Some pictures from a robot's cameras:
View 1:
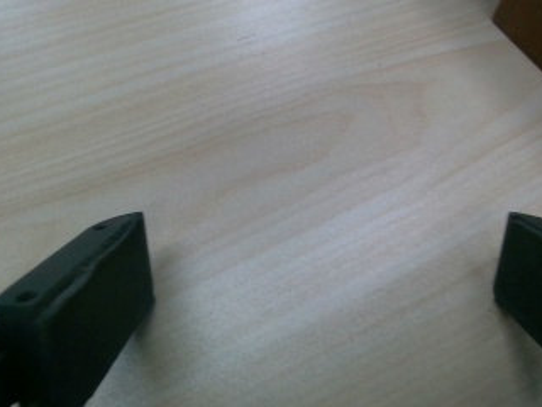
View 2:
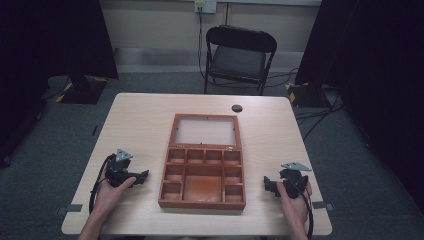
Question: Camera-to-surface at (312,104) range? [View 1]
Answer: 5.0 inches.

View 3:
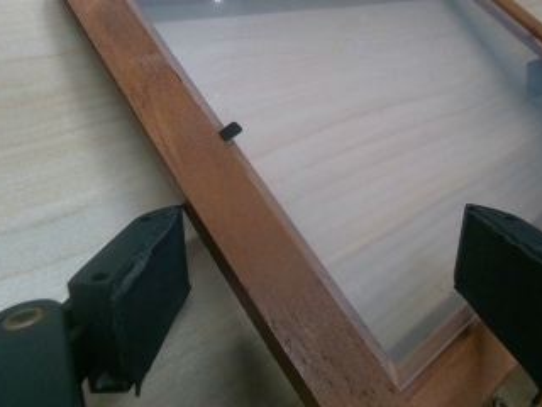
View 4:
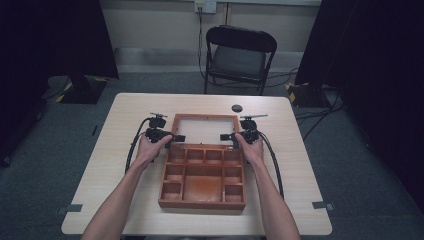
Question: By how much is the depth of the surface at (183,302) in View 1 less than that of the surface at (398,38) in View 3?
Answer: 4.6 inches.

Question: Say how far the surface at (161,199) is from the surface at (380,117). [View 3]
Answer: 4.5 inches.

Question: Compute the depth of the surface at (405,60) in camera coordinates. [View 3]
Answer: 8.2 inches.

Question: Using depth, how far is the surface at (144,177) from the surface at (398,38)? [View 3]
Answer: 6.8 inches.

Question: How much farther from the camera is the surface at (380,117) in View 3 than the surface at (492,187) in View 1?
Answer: 2.7 inches.

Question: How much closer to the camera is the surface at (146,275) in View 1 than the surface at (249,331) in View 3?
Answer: 0.9 inches.

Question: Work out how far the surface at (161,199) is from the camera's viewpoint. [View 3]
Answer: 4.8 inches.

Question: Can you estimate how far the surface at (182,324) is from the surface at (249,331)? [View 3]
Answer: 0.8 inches.

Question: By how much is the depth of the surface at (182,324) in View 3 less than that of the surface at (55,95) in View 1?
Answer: 0.9 inches.

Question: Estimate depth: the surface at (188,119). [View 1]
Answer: 5.0 inches.

